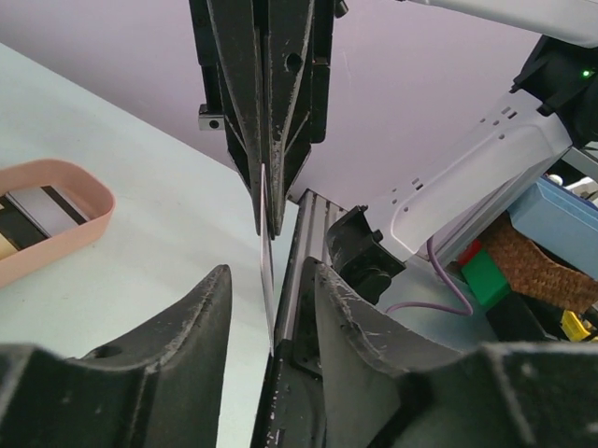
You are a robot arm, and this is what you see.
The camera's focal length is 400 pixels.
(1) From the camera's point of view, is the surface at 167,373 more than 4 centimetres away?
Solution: Yes
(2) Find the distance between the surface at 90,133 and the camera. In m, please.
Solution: 0.561 metres
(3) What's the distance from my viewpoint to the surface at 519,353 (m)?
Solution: 0.034 metres
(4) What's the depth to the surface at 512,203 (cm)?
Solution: 73.6 centimetres
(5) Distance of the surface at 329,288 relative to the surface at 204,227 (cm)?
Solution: 44.8 centimetres
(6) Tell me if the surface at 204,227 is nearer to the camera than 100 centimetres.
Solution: Yes
